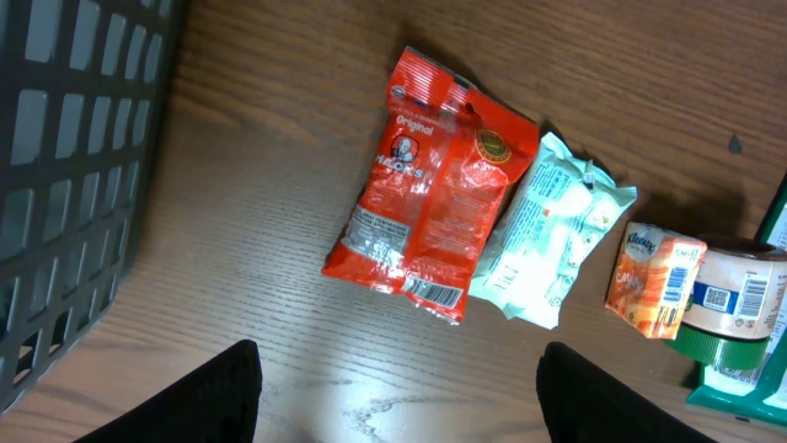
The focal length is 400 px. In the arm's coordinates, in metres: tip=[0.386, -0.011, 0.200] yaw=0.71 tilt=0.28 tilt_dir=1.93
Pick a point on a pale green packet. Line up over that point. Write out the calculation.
Pale green packet: pixel (569, 203)
Going straight down, the gripper lands at: (368, 221)
Gap right in the image ≈ 0.142 m
Gap up in the image ≈ 0.012 m
Image right, in the arm's axes = (cos(yaw), sin(yaw)) = (cos(0.71), sin(0.71)) = (0.758, 0.652)
Image up, in the arm's axes = (-sin(yaw), cos(yaw)) = (-0.652, 0.758)
Move = gap right × image right + gap up × image up = 0.142 × (0.758, 0.652) + 0.012 × (-0.652, 0.758) = (0.100, 0.102) m
Target = tip + move = (0.386, -0.011) + (0.100, 0.102) = (0.486, 0.091) m
Length of the move = √(0.100² + 0.102²) = 0.143 m
Already lined up (within 0.02 m)? 0.143 ≥ 0.02, so no
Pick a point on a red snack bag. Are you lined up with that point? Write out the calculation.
Red snack bag: pixel (458, 148)
Going straight down, the gripper lands at: (368, 221)
Gap right in the image ≈ 0.058 m
Gap up in the image ≈ 0.049 m
Image right, in the arm's axes = (cos(yaw), sin(yaw)) = (cos(0.71), sin(0.71)) = (0.758, 0.652)
Image up, in the arm's axes = (-sin(yaw), cos(yaw)) = (-0.652, 0.758)
Move = gap right × image right + gap up × image up = 0.058 × (0.758, 0.652) + 0.049 × (-0.652, 0.758) = (0.012, 0.075) m
Target = tip + move = (0.386, -0.011) + (0.012, 0.075) = (0.398, 0.064) m
Length of the move = √(0.012² + 0.075²) = 0.076 m
Lined up (within 0.02 m)? 0.076 ≥ 0.02, so no
